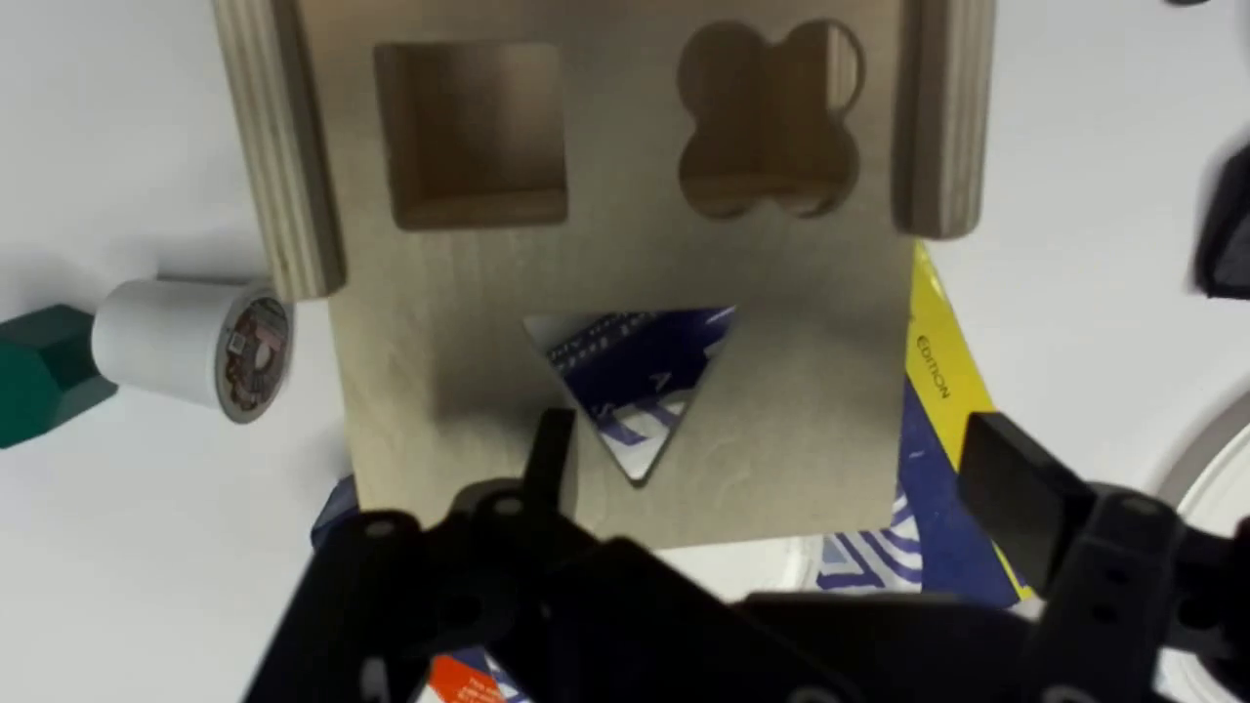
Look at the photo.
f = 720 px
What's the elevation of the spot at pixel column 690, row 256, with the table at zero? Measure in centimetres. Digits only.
12.9
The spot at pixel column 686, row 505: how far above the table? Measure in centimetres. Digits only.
12.9
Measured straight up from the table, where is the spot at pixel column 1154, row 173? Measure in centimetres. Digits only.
0.0
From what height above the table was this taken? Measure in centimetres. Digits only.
27.9
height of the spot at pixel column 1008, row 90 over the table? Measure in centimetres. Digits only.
0.0
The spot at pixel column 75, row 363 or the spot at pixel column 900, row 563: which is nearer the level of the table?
spot at pixel column 75, row 363
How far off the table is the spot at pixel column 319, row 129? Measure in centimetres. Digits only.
13.0
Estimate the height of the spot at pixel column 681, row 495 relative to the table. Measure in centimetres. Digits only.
12.9
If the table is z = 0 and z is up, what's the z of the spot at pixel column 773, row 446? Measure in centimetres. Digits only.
12.9
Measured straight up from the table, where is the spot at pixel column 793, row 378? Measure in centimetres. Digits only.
12.9
